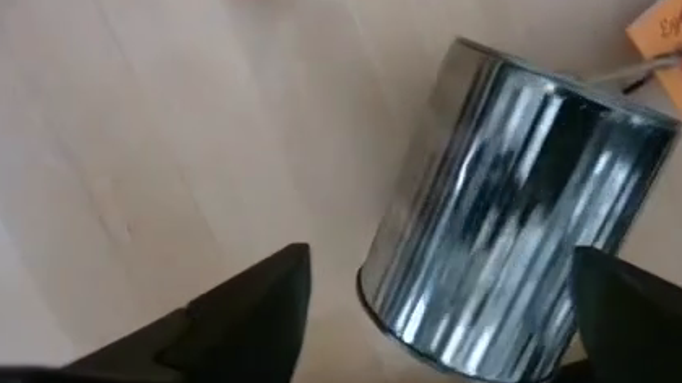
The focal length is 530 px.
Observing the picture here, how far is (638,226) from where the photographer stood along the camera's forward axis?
0.208 m

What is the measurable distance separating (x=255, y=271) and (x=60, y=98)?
0.605 ft

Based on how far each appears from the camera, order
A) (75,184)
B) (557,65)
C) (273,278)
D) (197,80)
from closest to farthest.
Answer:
(273,278)
(557,65)
(197,80)
(75,184)

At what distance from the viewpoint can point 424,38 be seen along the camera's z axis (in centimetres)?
20.0

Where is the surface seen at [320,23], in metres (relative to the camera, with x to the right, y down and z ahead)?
(-0.008, -0.066, 0.206)

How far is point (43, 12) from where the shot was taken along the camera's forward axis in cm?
22.4

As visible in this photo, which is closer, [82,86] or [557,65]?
[557,65]

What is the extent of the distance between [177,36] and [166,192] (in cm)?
6.8

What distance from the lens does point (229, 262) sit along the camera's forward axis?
0.801 ft

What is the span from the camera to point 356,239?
23.1cm

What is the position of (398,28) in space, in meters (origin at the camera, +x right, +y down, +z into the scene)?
(0.023, -0.063, 0.201)

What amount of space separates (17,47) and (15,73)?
11 millimetres

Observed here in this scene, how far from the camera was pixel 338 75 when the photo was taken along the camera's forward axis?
0.211 metres

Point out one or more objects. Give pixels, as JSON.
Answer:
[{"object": "fallen silvery holder", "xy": [515, 226]}]

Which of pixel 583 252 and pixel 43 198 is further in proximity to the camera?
pixel 43 198

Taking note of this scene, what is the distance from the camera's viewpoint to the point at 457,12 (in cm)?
19.6

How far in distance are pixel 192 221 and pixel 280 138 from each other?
0.186 ft

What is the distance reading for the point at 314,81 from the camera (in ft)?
0.700
